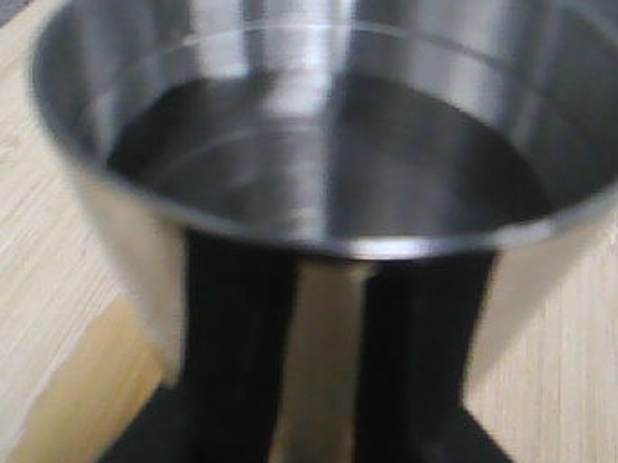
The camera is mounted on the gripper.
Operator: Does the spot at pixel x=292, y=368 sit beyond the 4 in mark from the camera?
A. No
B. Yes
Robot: A. No
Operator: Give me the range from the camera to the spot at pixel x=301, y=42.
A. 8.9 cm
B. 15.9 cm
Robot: A. 8.9 cm
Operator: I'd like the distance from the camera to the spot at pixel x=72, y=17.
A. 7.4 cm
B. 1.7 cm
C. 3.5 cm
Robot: A. 7.4 cm
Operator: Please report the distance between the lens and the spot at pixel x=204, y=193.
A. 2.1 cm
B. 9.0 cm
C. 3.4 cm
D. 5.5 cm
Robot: B. 9.0 cm
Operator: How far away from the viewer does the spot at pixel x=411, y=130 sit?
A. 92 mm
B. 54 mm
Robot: A. 92 mm
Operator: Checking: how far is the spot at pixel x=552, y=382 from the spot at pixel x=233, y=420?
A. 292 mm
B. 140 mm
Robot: B. 140 mm
